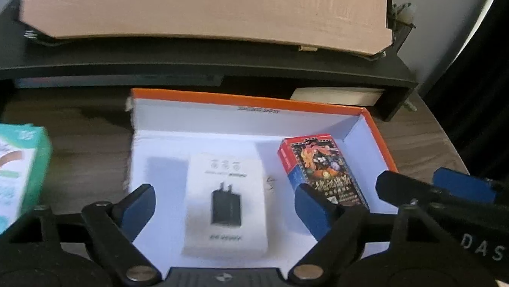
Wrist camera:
> To shift a zoomed-in viewing window from the black desk riser over to the red card pack, would the window move left or right?
right
> Looking at a transparency of this image from its reverse side, is the orange-edged white box at (375, 130) to the right or left?
left
> If the gripper ignored the item closer to the image's bottom edge, which of the black desk riser or the red card pack would it pick?
the black desk riser
> Which of the black desk riser or the red card pack has the larger y coordinate if y increases downward in the image?
the red card pack
> If I want to set a napkin beside the red card pack on the side facing the black desk riser, which side of the red card pack is that in the image, right or left?
left
> If you read the photo like a line of Hebrew text, does the orange-edged white box at (375, 130) come before or after the middle?
before
